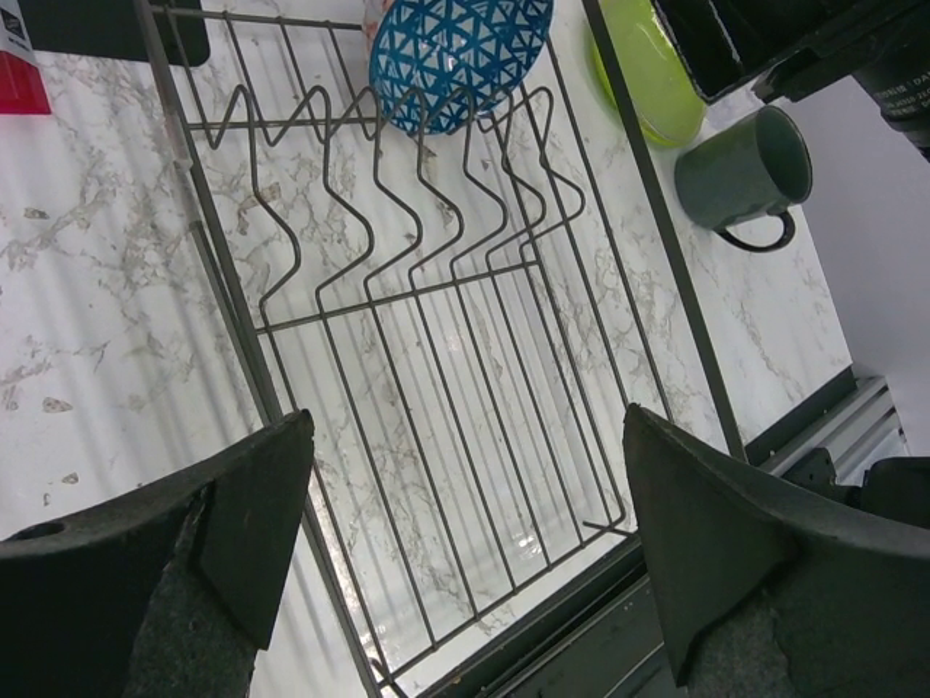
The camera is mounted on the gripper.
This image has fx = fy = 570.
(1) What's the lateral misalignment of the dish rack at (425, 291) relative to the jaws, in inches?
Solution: My estimate is 1.1 in left.
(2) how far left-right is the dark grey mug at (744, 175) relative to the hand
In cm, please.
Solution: Roughly 23.6 cm right for the dark grey mug at (744, 175).
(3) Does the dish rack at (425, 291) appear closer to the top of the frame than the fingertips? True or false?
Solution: True.
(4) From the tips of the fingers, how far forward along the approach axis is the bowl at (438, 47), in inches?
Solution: The bowl at (438, 47) is 10.4 in ahead.
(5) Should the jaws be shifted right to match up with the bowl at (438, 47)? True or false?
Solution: false
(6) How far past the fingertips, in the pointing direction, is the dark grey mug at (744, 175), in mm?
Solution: 346 mm from the fingertips.
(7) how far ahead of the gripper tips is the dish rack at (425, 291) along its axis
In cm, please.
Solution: Close to 18.5 cm.
